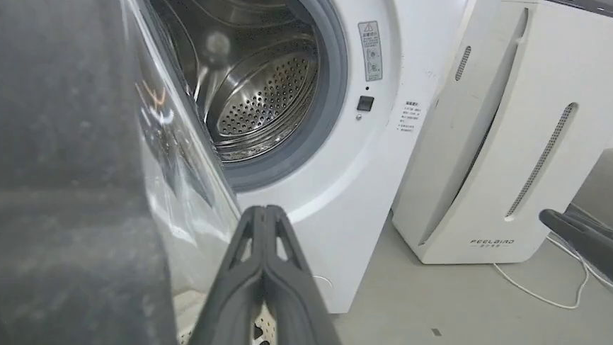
**From the camera, how far is the white appliance near (529, 126)? (in mm)**
814

**The point at (522, 285) and the point at (354, 271): which is further from the camera?**
point at (522, 285)

**distance camera the point at (333, 273)
(in mm)**
681

**Depth reading at the point at (525, 176)? (in mm)**
892

**does the point at (493, 129) sit further than 640 mm away from the lens
(yes/no)**
Yes

